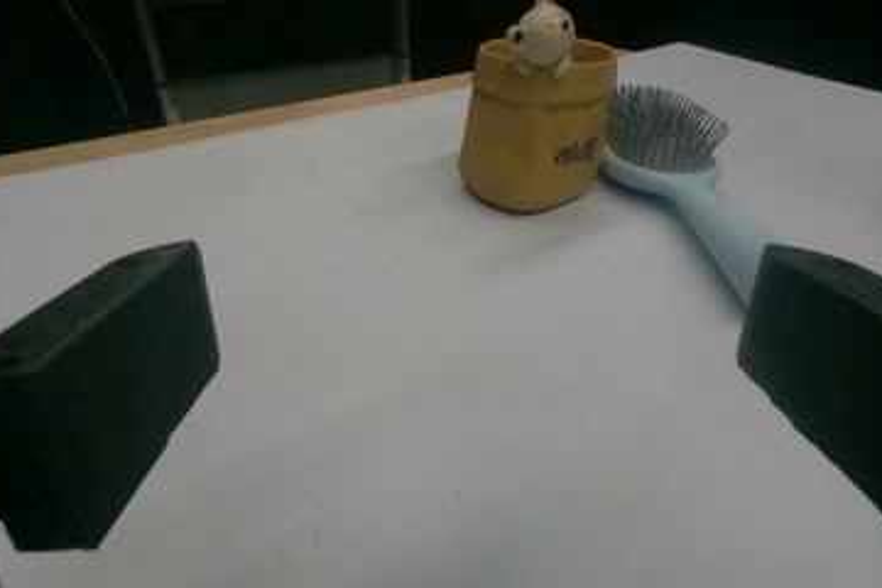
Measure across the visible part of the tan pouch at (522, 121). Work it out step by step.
True size ~ 7.5 cm
Opposite edges: (469, 112), (604, 135)
Size in pixels = sqrt((604 - 469)**2 + (135 - 112)**2) = 137 px
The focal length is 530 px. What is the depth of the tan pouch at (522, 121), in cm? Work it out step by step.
Distance = focal length * true size / size in pixels = 530 * 7.5 / 137 = 29.0 cm
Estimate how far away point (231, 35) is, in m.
1.502
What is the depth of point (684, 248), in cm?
27.2
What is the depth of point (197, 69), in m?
1.491
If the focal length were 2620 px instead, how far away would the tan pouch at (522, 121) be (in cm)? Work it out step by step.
Distance = focal length * true size / size in pixels = 2620 * 7.5 / 137 = 143.4 cm
